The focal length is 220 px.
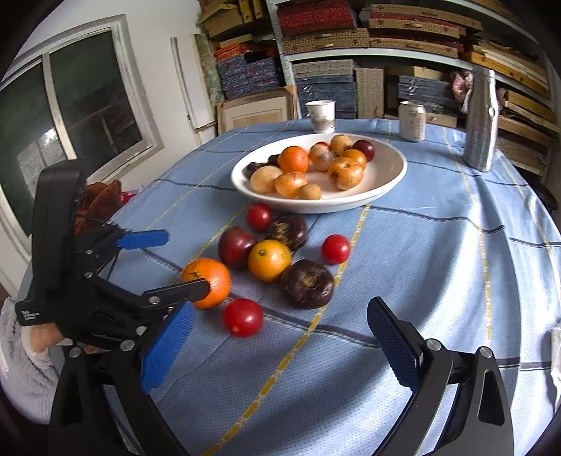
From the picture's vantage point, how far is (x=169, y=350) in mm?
78

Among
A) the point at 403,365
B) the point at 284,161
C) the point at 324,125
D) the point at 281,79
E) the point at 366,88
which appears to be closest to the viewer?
the point at 403,365

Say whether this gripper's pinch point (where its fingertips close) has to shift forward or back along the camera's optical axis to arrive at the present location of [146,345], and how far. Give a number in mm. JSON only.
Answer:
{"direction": "back", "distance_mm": 63}

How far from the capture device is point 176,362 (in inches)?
5.59

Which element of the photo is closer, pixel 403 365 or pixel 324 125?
pixel 403 365

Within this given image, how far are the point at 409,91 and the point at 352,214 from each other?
1.214 m

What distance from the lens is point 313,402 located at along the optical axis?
0.354 feet

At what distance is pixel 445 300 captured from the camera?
0.132 meters

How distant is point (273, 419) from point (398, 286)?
14.1 cm

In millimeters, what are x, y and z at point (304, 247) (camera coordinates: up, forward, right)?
(-9, 217, 22)

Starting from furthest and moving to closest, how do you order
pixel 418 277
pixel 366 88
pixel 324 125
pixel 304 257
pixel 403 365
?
1. pixel 366 88
2. pixel 324 125
3. pixel 304 257
4. pixel 418 277
5. pixel 403 365

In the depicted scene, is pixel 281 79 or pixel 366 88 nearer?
pixel 366 88

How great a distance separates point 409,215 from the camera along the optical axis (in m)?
0.222

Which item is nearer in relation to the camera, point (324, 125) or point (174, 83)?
point (324, 125)

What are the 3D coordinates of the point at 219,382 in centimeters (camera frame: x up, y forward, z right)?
(-10.3, 12.6, -4.5)

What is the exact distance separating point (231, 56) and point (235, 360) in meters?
1.863

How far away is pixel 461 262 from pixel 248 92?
172.1cm

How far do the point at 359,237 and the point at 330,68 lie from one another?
52.45 inches

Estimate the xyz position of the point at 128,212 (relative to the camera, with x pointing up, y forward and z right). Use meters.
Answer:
(0.058, 0.383, -0.337)

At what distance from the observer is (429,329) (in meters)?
0.120

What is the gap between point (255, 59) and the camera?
4.037 ft

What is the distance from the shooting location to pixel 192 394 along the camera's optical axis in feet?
0.392

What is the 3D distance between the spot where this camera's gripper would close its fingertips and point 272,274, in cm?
4.7

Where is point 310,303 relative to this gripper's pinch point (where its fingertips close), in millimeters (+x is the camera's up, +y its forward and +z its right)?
(-11, 24, 19)

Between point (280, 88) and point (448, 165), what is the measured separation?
4.070 feet

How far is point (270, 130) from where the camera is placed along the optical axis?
608 millimetres

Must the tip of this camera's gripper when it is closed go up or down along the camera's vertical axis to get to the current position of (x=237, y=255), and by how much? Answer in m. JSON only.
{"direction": "up", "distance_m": 0.022}
